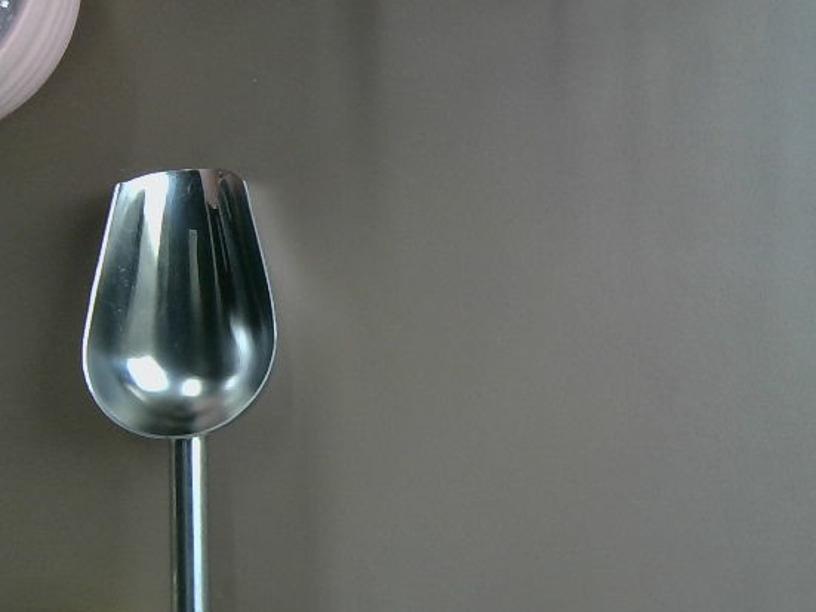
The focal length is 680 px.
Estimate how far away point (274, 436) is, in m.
0.394
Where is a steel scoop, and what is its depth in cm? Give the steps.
Pixel: (179, 311)
Edge pixels: (84, 377), (244, 409)
Size in pixels = sqrt((244 - 84)^2 + (409 - 377)^2) = 163 px
True size: about 8.1 cm
Depth = focal length * true size / size in pixels = 680 * 8.1 / 163 = 33.8 cm
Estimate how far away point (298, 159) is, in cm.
39.1
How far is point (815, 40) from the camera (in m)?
0.405
